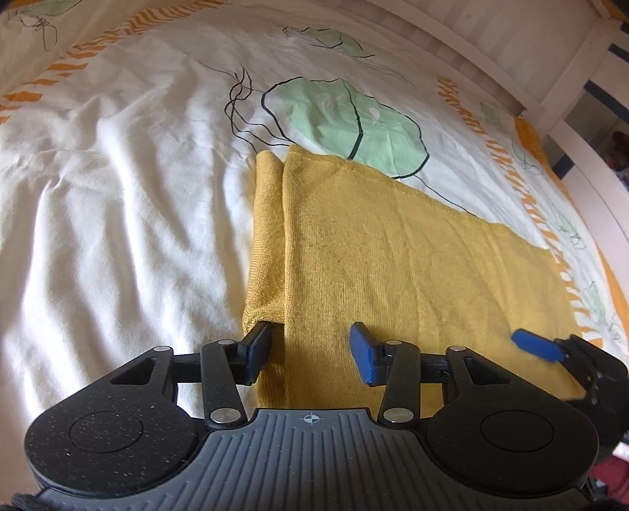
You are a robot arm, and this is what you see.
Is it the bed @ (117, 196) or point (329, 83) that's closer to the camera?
bed @ (117, 196)

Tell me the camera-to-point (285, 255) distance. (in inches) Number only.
6.7

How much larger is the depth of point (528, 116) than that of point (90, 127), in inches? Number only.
30.5

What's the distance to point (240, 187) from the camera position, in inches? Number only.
8.0

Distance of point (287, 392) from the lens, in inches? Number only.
5.1

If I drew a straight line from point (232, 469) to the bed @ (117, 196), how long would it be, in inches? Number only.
7.0

